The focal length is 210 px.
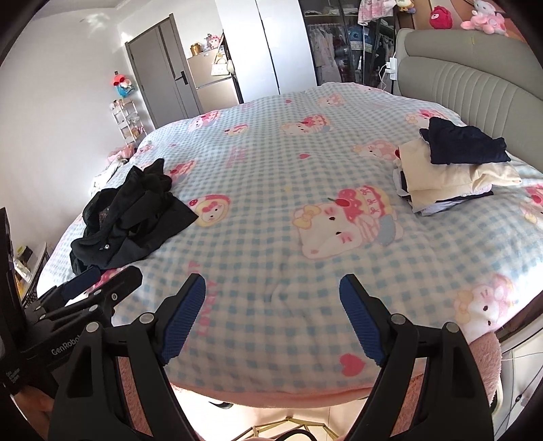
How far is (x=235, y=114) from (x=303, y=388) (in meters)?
1.202

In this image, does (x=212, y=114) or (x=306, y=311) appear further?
(x=212, y=114)

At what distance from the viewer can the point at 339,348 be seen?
22.3 centimetres

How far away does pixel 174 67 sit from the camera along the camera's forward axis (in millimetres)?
2034

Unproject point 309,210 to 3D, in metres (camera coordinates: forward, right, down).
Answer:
(0.429, 0.082, -0.021)

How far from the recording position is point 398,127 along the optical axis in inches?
23.06

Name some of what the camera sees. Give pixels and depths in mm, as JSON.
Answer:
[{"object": "blue-checked cartoon-cat blanket", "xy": [305, 271], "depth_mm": 321}]

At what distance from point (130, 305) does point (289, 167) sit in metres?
0.529

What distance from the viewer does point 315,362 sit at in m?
0.223

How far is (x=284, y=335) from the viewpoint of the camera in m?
0.255

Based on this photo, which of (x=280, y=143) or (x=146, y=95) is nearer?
(x=280, y=143)

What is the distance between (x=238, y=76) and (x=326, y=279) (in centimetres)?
216.7

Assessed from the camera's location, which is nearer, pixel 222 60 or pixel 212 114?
pixel 212 114

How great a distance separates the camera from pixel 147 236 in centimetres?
45.2

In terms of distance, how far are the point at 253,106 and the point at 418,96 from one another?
1.010 m

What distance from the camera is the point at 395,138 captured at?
22.17 inches

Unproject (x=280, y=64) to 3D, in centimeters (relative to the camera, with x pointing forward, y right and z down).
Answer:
(161.2, 10.5, -152.9)

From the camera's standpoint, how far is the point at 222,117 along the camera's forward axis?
42.47 inches
